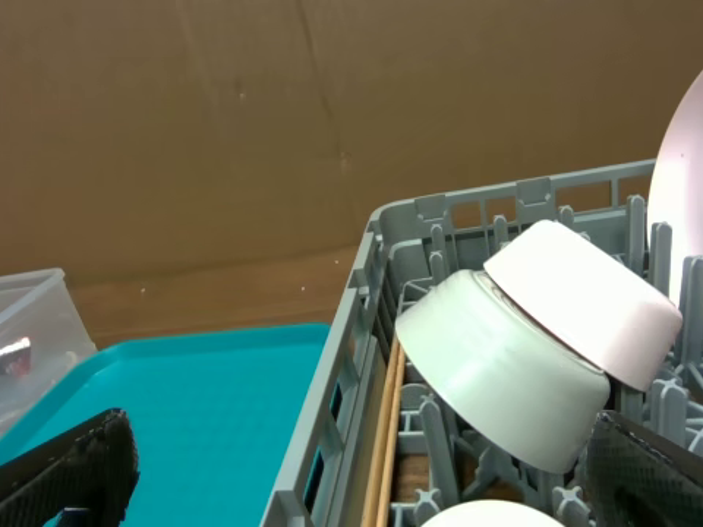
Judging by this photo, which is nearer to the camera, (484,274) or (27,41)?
(484,274)

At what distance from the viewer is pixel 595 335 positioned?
9.25 inches

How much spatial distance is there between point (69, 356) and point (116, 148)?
0.965 ft

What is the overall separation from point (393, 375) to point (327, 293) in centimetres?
21.0

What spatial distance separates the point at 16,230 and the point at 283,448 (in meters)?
0.660

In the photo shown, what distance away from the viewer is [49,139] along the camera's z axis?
664 millimetres

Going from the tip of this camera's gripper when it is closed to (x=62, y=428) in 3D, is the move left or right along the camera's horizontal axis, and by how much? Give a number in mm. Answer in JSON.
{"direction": "left", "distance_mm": 265}

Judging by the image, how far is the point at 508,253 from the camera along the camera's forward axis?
285 millimetres

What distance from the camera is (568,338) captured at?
0.236 metres

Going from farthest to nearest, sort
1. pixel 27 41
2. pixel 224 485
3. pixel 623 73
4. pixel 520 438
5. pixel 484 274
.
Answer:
pixel 27 41, pixel 623 73, pixel 224 485, pixel 484 274, pixel 520 438

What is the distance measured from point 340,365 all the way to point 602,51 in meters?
0.441

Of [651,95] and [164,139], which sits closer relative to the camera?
[651,95]

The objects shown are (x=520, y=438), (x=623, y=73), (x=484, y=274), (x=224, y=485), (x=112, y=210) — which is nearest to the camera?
(x=520, y=438)

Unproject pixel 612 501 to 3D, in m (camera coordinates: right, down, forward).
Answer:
(0.048, 0.044, 0.086)

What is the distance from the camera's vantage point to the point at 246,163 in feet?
2.036

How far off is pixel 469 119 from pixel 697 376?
353mm

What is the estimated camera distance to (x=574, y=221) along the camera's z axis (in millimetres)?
427

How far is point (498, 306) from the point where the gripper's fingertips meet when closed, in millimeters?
158

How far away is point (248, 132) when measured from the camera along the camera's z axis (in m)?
0.601

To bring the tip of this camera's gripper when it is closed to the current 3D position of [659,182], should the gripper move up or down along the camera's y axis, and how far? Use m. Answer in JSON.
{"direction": "up", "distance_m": 0.099}

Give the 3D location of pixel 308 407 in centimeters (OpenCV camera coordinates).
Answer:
(-2.1, 7.0, 23.1)

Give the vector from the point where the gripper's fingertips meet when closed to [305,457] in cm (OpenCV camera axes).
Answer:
(-2.1, 5.0, 11.2)

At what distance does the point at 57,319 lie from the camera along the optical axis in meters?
0.491

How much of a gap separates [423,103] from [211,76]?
0.258 metres

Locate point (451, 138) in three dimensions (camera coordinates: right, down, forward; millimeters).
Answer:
(118, -147, 554)

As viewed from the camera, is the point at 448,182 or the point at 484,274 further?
the point at 448,182

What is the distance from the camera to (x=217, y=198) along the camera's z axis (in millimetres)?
653
